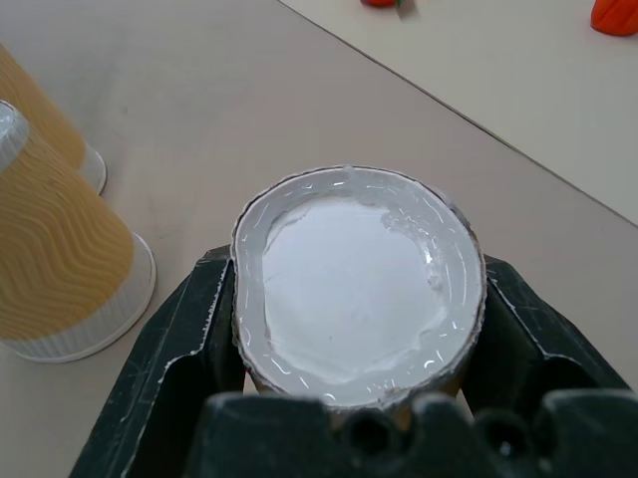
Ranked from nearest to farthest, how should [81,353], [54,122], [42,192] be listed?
[42,192] → [81,353] → [54,122]

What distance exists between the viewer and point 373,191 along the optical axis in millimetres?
86

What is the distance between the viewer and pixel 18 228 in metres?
0.12

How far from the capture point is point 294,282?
7.5 centimetres

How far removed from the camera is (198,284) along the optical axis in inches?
2.86

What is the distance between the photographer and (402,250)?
0.08 metres

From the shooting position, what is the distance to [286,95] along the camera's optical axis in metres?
0.28

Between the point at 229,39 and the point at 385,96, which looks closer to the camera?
the point at 385,96

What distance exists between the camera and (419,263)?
7.6 cm

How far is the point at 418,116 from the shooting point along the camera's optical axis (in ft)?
0.84

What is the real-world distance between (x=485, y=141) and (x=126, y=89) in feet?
0.83

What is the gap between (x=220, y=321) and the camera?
0.219 ft

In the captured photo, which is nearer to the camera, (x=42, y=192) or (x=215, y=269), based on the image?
(x=215, y=269)

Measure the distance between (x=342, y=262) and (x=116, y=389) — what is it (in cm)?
4.4

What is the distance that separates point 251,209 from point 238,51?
0.28 metres

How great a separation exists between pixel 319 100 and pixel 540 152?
143mm

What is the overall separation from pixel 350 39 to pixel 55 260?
0.28 m

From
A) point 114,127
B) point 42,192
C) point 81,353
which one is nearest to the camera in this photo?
point 42,192

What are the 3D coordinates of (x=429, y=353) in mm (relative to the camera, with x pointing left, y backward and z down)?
(-19, -65, 19)

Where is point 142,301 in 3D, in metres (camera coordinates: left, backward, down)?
(0.077, -0.175, 0.028)

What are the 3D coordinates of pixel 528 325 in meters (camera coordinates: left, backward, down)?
(-0.034, -0.062, 0.014)

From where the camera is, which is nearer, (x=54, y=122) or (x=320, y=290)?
(x=320, y=290)

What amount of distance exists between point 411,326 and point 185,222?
16.5 centimetres
